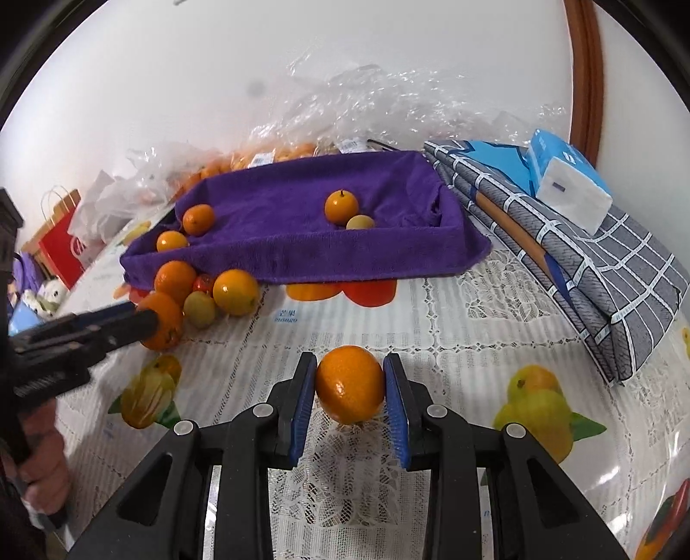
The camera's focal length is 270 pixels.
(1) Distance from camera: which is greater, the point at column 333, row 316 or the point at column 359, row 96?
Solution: point at column 359, row 96
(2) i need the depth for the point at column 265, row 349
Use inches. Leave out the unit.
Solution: 6.4
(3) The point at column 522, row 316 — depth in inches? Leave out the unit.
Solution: 6.1
